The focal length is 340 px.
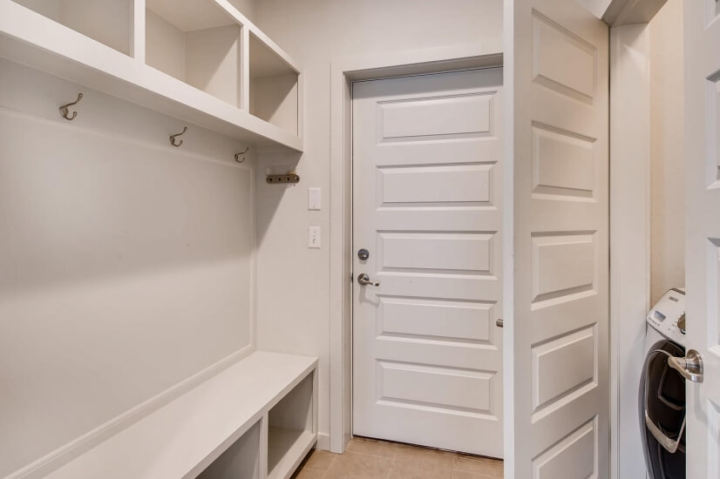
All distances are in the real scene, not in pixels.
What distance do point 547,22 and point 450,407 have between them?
182 cm

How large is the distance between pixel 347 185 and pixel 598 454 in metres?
1.66

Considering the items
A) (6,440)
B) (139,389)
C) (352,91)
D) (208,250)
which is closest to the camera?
(6,440)

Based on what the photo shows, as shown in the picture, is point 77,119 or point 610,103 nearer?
point 77,119

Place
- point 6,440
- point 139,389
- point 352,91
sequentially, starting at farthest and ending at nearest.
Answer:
point 352,91 > point 139,389 > point 6,440

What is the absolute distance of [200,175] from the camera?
162 cm

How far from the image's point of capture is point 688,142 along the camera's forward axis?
85cm

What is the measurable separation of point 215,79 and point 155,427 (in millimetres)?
1429

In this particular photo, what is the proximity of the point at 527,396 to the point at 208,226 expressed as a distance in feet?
5.00

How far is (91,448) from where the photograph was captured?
1.15 metres

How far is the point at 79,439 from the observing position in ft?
3.66

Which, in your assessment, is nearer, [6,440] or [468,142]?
[6,440]

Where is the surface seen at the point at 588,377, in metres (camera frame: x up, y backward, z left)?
(-0.54, -1.35, -0.90)

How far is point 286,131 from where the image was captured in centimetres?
197

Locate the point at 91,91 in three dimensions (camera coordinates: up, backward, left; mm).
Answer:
(486, -1128, 881)

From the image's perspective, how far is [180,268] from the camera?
1.51 metres

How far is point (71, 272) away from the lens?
1093 millimetres

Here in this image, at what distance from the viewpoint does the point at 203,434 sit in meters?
1.25

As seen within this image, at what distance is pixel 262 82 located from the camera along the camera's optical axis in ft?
6.65

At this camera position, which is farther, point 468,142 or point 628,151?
point 468,142

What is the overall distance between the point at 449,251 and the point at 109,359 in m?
1.54

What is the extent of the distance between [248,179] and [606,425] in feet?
6.80

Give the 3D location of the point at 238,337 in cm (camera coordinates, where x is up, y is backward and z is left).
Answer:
(-54, -190, 67)
